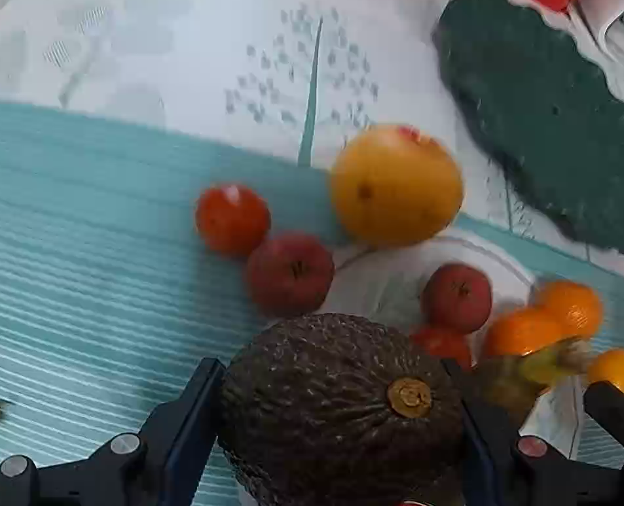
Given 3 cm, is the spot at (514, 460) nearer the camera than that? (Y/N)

N

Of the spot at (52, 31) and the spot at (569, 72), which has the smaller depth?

spot at (52, 31)

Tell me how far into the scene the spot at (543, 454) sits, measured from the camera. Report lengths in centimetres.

6.3

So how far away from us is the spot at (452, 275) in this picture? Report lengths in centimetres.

16.9

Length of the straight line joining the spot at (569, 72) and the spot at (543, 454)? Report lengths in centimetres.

37.2

